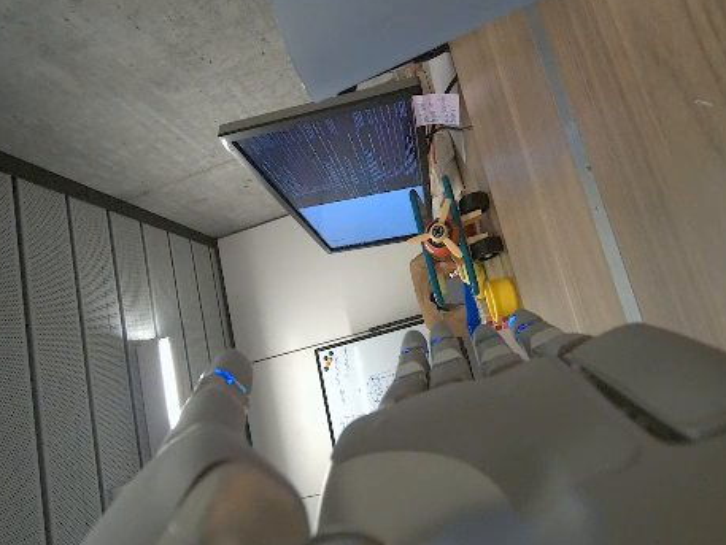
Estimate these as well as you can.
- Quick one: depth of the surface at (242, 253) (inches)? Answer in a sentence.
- Relative to the camera, the surface at (242, 253) sits at a depth of 103.6 inches.
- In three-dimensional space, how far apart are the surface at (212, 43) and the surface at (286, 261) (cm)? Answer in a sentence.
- The distance separating the surface at (212, 43) and the surface at (286, 261) is roughly 145.1 centimeters.
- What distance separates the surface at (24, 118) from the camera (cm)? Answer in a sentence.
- The distance between the lens and the surface at (24, 118) is 132.3 centimeters.
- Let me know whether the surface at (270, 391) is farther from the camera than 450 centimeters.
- No
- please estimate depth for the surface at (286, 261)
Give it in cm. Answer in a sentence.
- The estimated depth of the surface at (286, 261) from the camera is 251.8 centimeters.
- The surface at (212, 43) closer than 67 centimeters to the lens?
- No
